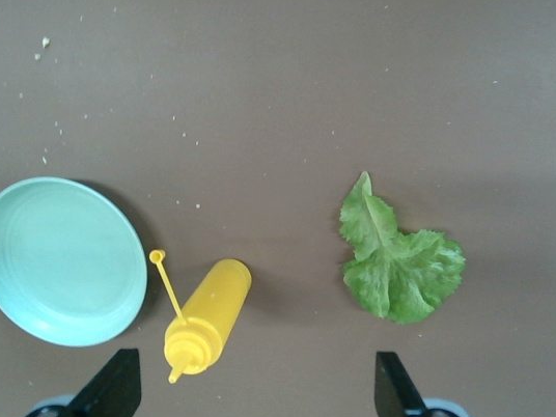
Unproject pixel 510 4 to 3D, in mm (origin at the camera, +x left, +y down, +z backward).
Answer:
(-213, -187, -362)

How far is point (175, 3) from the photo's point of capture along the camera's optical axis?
0.395 metres

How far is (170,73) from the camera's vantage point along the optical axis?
41.1 cm

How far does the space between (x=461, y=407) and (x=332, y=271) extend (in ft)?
0.745

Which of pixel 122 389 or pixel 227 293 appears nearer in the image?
pixel 122 389

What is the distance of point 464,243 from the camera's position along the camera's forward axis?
0.416 metres

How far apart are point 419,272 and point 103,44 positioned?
0.403 m

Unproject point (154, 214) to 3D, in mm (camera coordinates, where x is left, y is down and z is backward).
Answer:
(137, 6, -448)

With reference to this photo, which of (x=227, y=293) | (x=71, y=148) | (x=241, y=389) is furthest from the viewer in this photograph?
(x=241, y=389)

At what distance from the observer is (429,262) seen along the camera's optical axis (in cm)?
41.5

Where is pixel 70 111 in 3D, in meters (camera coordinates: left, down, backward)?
(0.222, -0.103, -0.432)

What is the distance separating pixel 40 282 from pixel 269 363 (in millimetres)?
288

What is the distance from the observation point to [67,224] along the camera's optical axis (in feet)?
1.492

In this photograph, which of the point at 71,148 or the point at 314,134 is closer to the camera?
the point at 314,134

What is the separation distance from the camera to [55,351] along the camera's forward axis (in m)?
0.506

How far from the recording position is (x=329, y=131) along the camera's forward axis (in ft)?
1.331

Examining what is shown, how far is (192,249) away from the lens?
0.453 m

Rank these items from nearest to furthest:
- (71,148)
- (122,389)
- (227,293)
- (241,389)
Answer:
(122,389) < (227,293) < (71,148) < (241,389)

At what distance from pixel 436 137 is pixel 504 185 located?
8.6 centimetres

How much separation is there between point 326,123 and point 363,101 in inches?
1.67

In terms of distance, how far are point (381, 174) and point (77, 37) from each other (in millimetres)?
341

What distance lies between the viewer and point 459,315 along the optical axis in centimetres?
43.4

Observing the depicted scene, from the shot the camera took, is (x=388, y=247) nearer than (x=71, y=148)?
Yes
